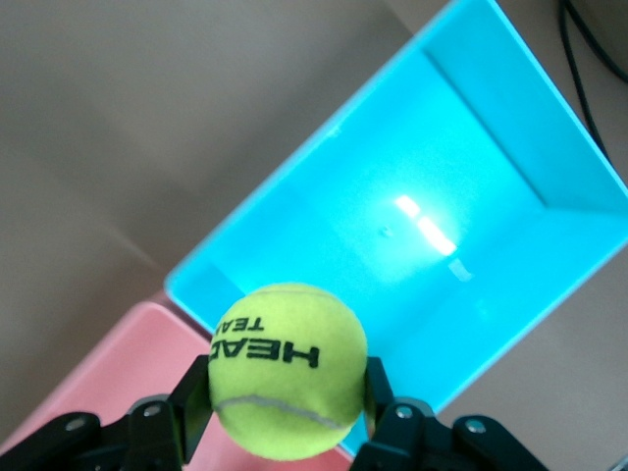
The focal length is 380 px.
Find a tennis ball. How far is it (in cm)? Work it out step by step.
Pixel: (288, 353)
Endpoints: (209, 372), (364, 372)
Size in pixels = 364 − 209 = 155 px
True size ≈ 5.6 cm
Distance from the camera = focal length × true size / size in pixels = 380 × 5.6 / 155 = 13.7 cm
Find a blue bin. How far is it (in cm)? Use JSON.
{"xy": [454, 201], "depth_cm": 39.8}
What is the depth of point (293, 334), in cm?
13.2
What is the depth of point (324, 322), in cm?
13.9
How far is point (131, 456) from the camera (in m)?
0.090
